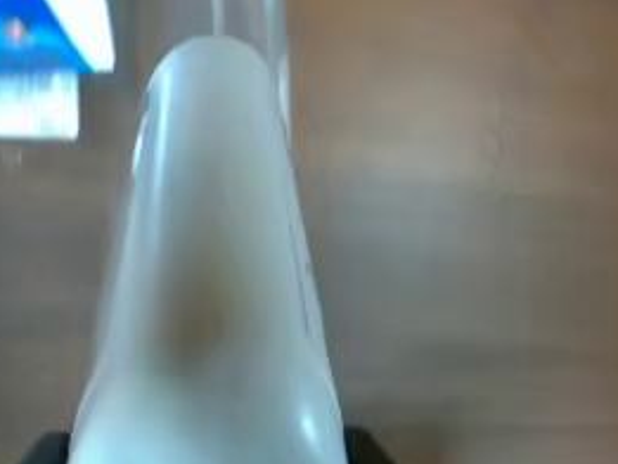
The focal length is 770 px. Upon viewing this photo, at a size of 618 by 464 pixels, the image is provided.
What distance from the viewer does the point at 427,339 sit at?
38.2 centimetres

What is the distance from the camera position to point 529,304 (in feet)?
1.344

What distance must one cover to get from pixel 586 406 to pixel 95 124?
0.311 metres

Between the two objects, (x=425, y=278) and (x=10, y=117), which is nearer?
(x=10, y=117)

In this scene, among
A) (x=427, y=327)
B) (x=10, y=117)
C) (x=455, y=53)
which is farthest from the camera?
(x=427, y=327)

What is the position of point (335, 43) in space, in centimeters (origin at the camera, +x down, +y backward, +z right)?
(-8.0, -32.7, 1.0)

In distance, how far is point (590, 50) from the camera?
395 millimetres

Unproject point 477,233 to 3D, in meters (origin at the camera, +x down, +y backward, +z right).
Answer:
(0.000, -0.384, 0.079)

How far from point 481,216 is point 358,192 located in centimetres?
7.1

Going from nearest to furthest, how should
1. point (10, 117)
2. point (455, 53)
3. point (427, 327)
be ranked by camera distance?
point (10, 117) → point (455, 53) → point (427, 327)

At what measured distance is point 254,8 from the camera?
0.306 m

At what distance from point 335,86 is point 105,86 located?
0.328 ft

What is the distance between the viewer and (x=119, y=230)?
29.9cm

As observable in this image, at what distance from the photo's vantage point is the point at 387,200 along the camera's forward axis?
1.164ft

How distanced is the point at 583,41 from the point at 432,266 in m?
0.135

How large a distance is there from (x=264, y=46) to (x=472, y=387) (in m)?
0.204

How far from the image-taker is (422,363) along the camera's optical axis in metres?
0.384

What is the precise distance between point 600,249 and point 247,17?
233 mm

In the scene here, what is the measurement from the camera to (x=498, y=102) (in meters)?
0.374

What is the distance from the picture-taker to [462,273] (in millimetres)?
385

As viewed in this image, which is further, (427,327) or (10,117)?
(427,327)

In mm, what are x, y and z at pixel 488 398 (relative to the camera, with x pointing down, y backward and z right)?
(84, -409, 90)
